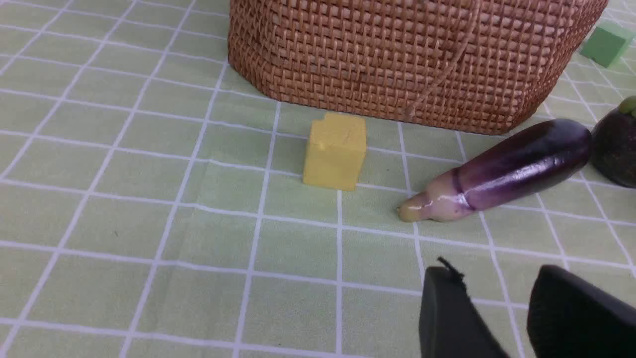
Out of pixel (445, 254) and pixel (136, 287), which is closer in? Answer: For pixel (445, 254) versus pixel (136, 287), closer to the camera is pixel (136, 287).
